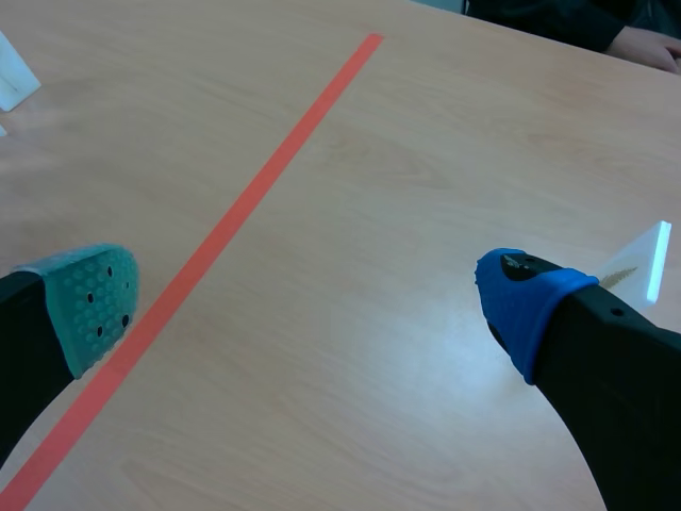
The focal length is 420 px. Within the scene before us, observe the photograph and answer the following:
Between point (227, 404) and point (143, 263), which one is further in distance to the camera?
point (143, 263)

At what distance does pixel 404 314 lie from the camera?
0.344 metres

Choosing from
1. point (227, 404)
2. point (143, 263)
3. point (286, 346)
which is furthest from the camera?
point (143, 263)

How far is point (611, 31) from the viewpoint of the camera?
0.625 meters

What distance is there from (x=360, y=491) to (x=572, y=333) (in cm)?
24.8

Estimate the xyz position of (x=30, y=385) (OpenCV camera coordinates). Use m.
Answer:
(-0.064, 0.027, 0.082)

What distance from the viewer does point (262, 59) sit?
50.0 centimetres

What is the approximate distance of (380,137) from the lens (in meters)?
0.442

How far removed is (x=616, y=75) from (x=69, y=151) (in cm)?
63.7

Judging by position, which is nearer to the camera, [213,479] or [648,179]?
[213,479]

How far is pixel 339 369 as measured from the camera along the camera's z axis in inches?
12.57

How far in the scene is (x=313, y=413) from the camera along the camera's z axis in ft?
0.993

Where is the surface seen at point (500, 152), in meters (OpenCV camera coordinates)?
(0.162, -0.107, 0.439)

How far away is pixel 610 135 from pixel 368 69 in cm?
28.5

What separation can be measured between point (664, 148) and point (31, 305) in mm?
571

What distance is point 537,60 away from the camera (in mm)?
522

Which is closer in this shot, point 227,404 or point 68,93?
point 227,404

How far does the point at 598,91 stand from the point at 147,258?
53.6cm

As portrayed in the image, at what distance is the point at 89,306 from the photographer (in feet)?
0.313

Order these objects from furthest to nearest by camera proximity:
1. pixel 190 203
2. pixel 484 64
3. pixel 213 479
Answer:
pixel 484 64
pixel 190 203
pixel 213 479

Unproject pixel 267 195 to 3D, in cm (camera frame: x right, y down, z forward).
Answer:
(-7.6, -5.5, 39.8)

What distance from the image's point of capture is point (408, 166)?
0.423 metres

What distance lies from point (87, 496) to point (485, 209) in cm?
38.8
